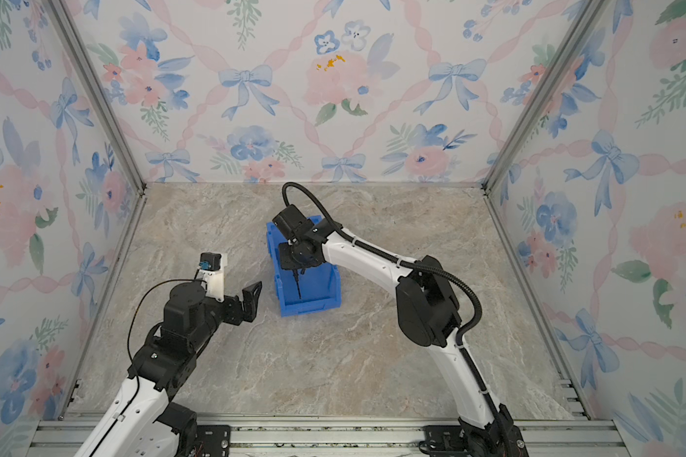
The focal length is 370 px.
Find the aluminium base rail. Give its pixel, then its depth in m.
(258, 444), 0.769 m
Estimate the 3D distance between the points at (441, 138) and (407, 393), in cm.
73.8
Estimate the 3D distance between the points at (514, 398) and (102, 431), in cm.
82.3
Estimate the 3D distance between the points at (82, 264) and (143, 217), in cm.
25.3
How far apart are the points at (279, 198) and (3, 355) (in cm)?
78.3
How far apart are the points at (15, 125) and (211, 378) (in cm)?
65.7
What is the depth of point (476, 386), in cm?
62.9
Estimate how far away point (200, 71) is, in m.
0.955
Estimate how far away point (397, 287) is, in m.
0.577
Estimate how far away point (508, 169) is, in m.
1.164
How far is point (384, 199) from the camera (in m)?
1.192
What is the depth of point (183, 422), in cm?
65.8
